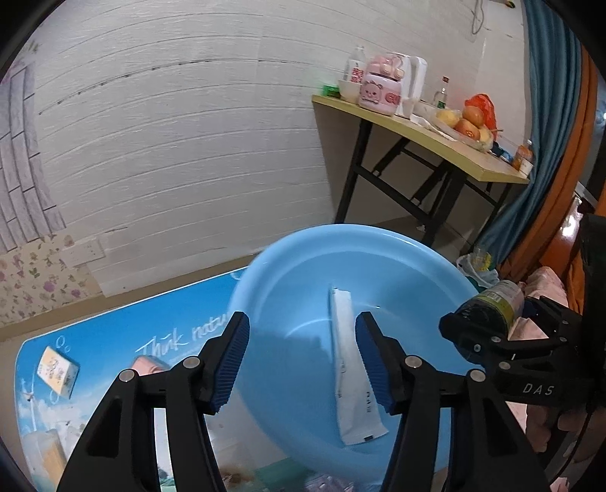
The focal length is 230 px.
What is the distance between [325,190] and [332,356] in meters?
0.823

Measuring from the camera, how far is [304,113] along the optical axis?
0.672m

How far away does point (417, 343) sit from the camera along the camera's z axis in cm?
24.7

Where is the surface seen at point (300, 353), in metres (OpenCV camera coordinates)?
(-0.002, 0.104, 0.235)

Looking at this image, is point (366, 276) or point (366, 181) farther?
point (366, 181)

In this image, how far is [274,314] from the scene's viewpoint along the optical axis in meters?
0.214

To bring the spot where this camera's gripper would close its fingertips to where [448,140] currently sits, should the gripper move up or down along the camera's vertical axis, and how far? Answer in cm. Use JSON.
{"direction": "up", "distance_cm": 33.0}

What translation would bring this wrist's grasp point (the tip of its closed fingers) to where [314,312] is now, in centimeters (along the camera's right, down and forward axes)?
(1.4, 3.0, 13.6)

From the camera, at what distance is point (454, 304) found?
0.221 metres

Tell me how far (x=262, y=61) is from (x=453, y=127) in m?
0.641

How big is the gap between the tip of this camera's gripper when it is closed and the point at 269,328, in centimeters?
8.5

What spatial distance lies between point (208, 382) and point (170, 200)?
2.425 feet

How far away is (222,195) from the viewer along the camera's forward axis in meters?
0.745

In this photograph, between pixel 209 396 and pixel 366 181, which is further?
pixel 366 181

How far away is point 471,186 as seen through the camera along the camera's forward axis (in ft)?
3.546

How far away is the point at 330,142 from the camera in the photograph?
2.636 ft

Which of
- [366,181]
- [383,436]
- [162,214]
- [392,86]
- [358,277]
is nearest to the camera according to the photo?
[383,436]

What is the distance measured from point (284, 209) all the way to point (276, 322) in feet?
2.464

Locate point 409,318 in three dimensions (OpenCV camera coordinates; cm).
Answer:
(13.5, 7.8, 26.5)

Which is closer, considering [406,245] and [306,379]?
[306,379]

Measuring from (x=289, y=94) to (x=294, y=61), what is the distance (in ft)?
0.385

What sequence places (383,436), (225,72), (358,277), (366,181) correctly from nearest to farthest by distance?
(383,436)
(358,277)
(225,72)
(366,181)

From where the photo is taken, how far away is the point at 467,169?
1.050ft

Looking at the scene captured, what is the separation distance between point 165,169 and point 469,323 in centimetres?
75.7

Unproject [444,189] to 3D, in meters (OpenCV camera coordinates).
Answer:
(0.923, -0.441, 1.273)

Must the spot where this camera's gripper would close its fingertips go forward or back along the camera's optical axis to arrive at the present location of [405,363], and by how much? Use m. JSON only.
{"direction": "back", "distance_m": 0.057}

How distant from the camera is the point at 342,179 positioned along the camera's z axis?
3.164 feet
